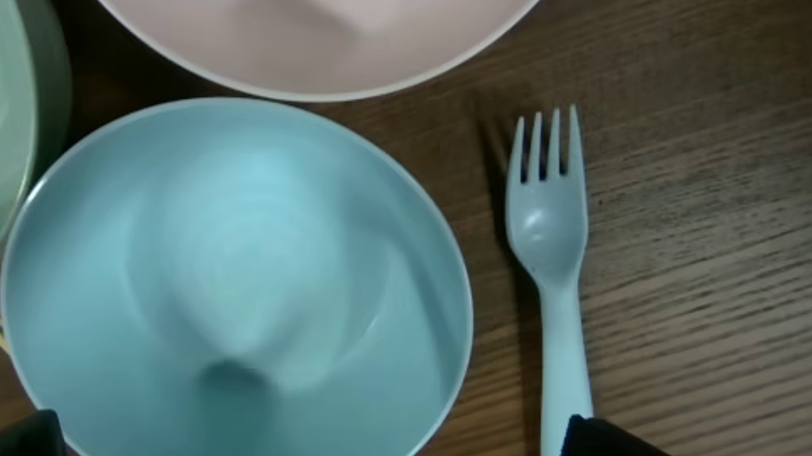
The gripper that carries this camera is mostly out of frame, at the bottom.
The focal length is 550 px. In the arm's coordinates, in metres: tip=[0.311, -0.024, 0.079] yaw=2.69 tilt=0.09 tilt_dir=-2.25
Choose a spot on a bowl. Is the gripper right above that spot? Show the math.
Bowl: pixel (236, 290)
Going straight down, the gripper lands at: (322, 252)
Offset right in the picture ≈ -0.030 m
Offset up in the picture ≈ -0.014 m
Picture right, in the arm's axes = (cos(yaw), sin(yaw)) = (cos(2.69), sin(2.69)) = (-0.900, 0.436)
Picture up, in the arm's axes = (-sin(yaw), cos(yaw)) = (-0.436, -0.900)
Move = offset right * picture right + offset up * picture up = -0.030 * (-0.900, 0.436) + (-0.014) * (-0.436, -0.900) = (0.033, 0.000) m
Target = tip + move = (0.311, -0.024) + (0.033, 0.000) = (0.344, -0.024) m
Distance to move = sqrt(0.033^2 + 0.000^2) = 0.033 m
Lined up (within 0.02 m)? 0.033 >= 0.02, so no
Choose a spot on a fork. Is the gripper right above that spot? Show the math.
Fork: pixel (546, 201)
Going straight down, the gripper lands at: (322, 252)
Offset right in the picture ≈ 0.069 m
Offset up in the picture ≈ 0.019 m
Picture right, in the arm's axes = (cos(yaw), sin(yaw)) = (cos(2.69), sin(2.69)) = (-0.900, 0.436)
Picture up, in the arm's axes = (-sin(yaw), cos(yaw)) = (-0.436, -0.900)
Move = offset right * picture right + offset up * picture up = 0.069 * (-0.900, 0.436) + 0.019 * (-0.436, -0.900) = (-0.070, 0.013) m
Target = tip + move = (0.311, -0.024) + (-0.070, 0.013) = (0.241, -0.011) m
Distance to move = sqrt((-0.070)^2 + 0.013^2) = 0.071 m
Lined up (within 0.02 m)? 0.071 >= 0.02, so no
